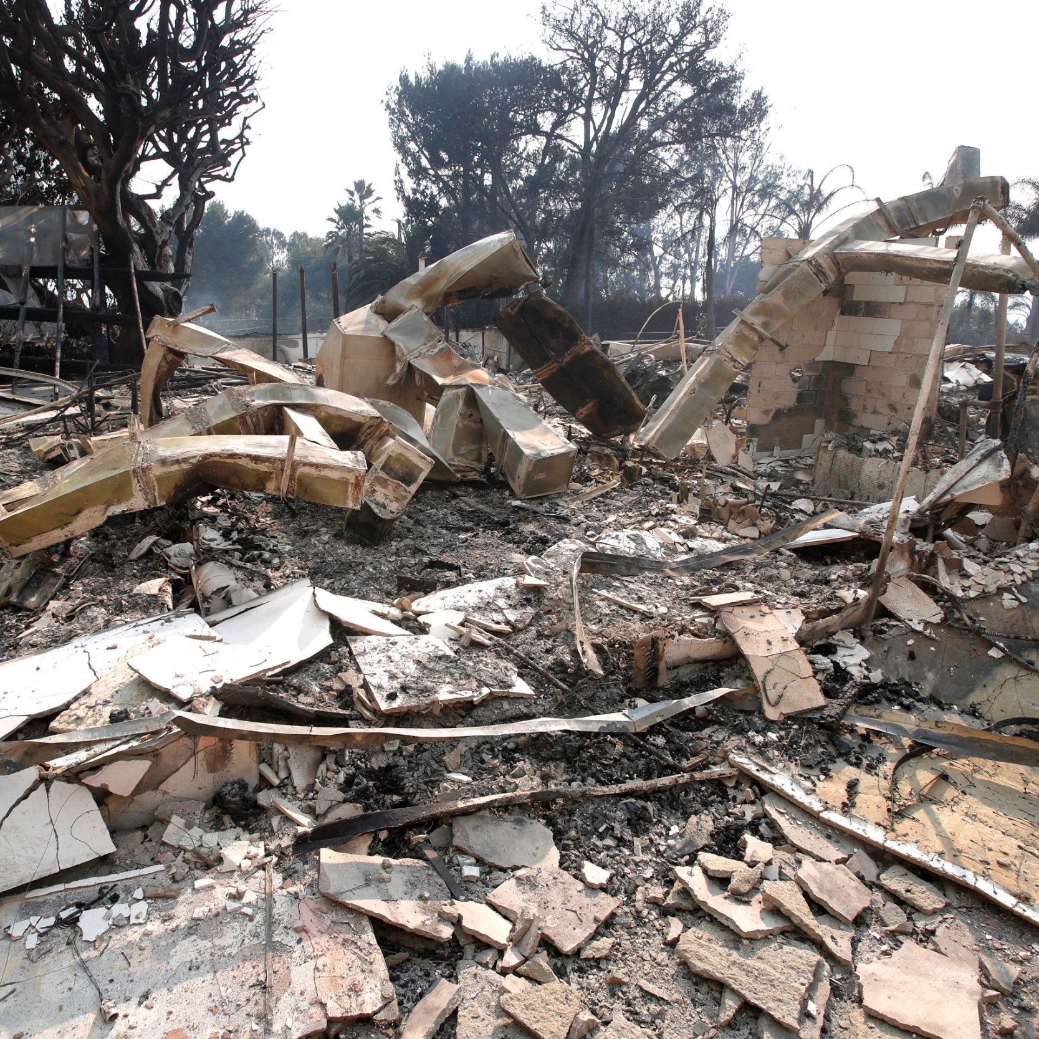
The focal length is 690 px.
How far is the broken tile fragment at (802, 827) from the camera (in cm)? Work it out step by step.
Edge pixels: (762, 800), (848, 857)
Actual size ≈ 43.5 cm
Apparent size = √((848 − 762)² + (857 − 800)²) = 103 px
Distance from the camera = focal length × actual size ÷ apparent size = 690 × 43.5 ÷ 103 = 291.4 cm
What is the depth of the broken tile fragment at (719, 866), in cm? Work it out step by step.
Edge pixels: (697, 854), (746, 867)
Actual size ≈ 19.8 cm
Apparent size = √((746 − 697)² + (867 − 854)²) = 51 px
Distance from the camera = focal length × actual size ÷ apparent size = 690 × 19.8 ÷ 51 = 267.9 cm
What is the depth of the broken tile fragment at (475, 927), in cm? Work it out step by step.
Edge pixels: (440, 908), (509, 943)
Actual size ≈ 27.1 cm
Apparent size = √((509 − 440)² + (943 − 908)²) = 77 px
Distance from the camera = focal length × actual size ÷ apparent size = 690 × 27.1 ÷ 77 = 242.8 cm
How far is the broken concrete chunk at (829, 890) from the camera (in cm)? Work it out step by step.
Edge pixels: (803, 858), (860, 913)
Actual size ≈ 29.6 cm
Apparent size = √((860 − 803)² + (913 − 858)²) = 79 px
Distance from the camera = focal length × actual size ÷ apparent size = 690 × 29.6 ÷ 79 = 258.5 cm
